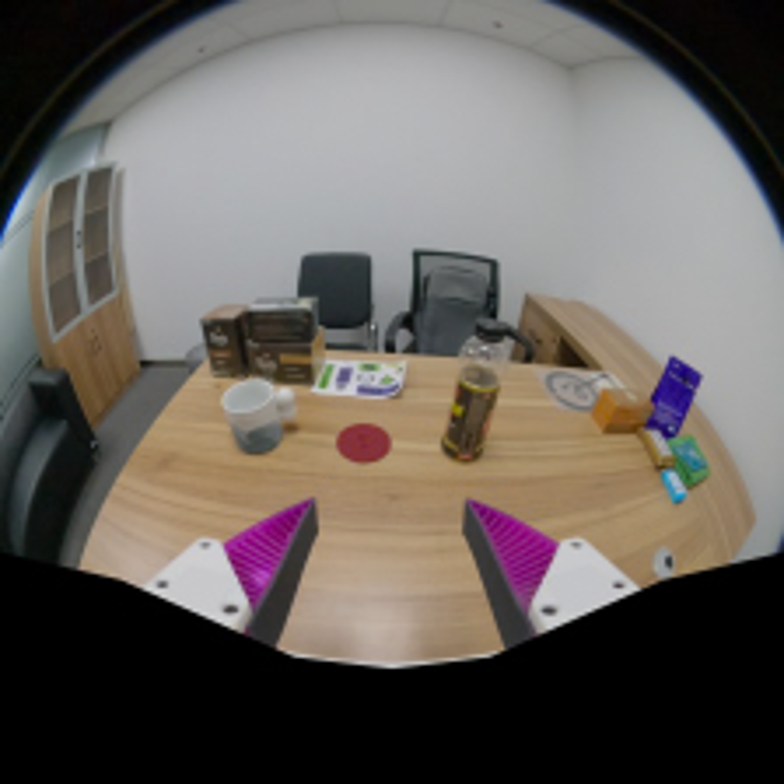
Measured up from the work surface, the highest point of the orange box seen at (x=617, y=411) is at 8 centimeters.
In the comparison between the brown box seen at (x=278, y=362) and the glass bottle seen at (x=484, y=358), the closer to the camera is the glass bottle.
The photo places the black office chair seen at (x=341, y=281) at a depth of 147 centimeters.
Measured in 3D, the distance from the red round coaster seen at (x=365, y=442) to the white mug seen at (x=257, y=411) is 18 centimeters.
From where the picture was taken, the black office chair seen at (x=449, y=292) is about 128 centimeters away.
